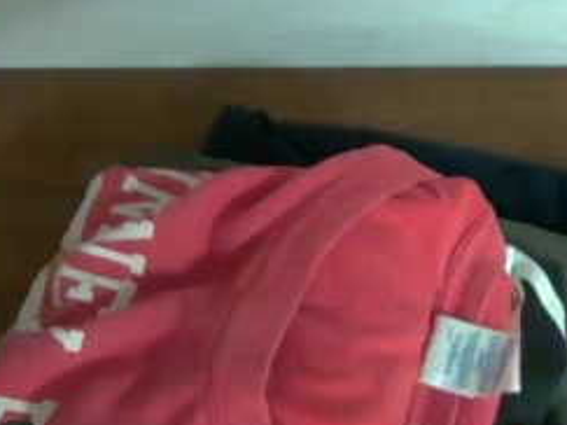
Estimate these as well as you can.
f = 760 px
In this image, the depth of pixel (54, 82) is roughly 537 mm.
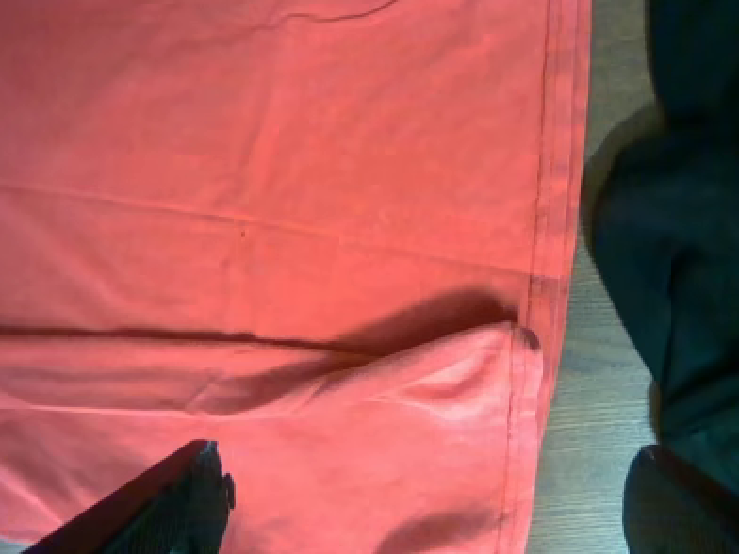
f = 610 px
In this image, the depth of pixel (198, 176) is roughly 339 mm.
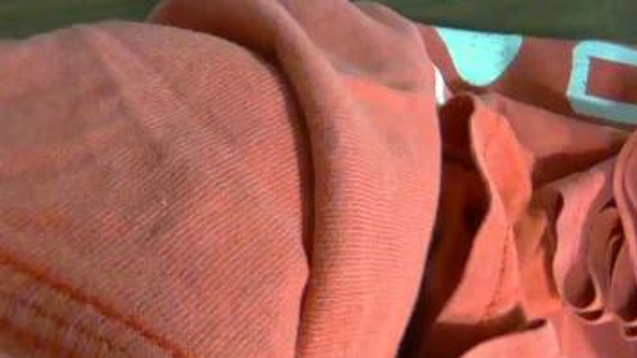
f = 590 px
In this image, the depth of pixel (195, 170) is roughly 94 mm.
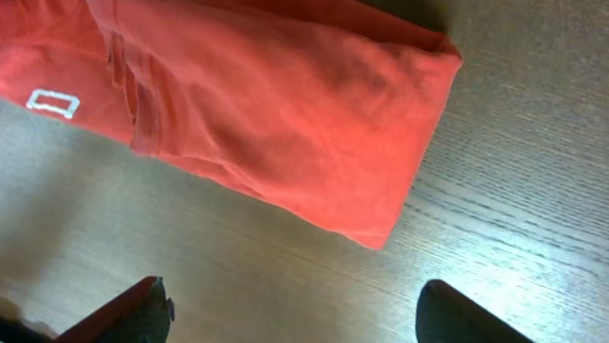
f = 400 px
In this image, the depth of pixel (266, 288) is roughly 327 mm.
